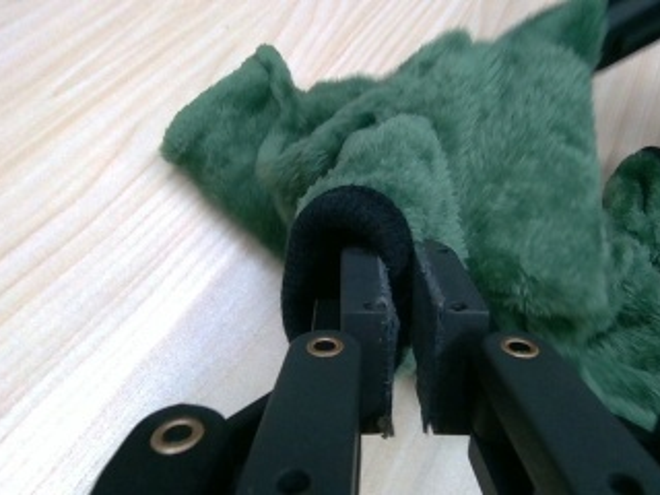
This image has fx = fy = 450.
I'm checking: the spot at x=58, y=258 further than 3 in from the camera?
Yes.
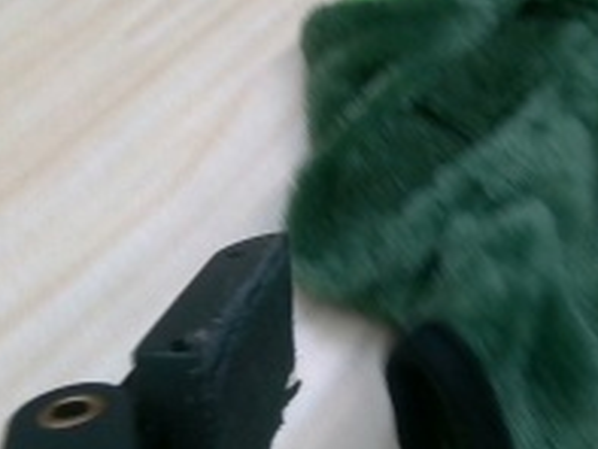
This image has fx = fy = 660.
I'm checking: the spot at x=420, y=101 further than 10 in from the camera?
No.
